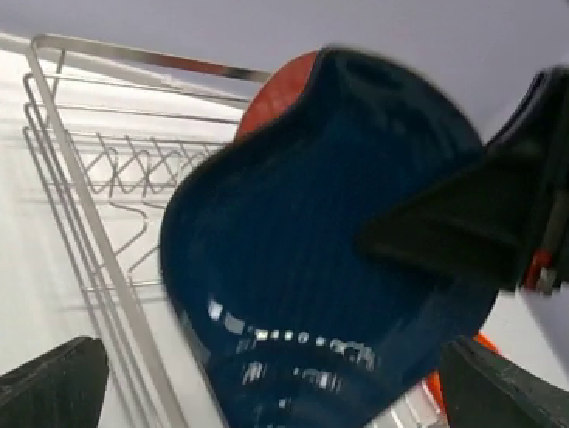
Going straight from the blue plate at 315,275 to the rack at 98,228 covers 7.6 inches.
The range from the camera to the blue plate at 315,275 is 11.3 inches.
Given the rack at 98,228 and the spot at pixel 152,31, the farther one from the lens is the spot at pixel 152,31.
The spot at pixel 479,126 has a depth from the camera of 41.2 inches.
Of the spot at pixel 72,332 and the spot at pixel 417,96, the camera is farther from the spot at pixel 72,332.
